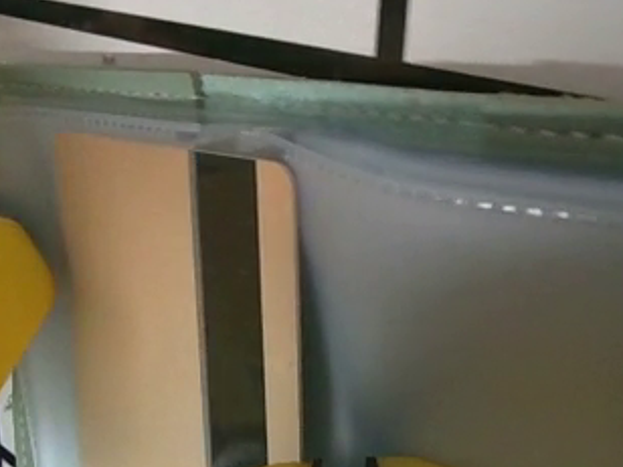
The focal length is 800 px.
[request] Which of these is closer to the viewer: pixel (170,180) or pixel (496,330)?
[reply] Pixel (496,330) is nearer the lens.
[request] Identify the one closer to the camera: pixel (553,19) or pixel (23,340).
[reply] Pixel (553,19), it seems.
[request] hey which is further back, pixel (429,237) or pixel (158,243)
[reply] Pixel (158,243), it's more distant.
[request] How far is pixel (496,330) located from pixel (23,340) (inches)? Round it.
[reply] Roughly 3 inches.
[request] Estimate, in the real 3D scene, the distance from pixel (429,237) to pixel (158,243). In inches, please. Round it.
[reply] They're about 2 inches apart.
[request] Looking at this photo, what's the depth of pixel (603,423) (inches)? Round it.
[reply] I'd say 3 inches.
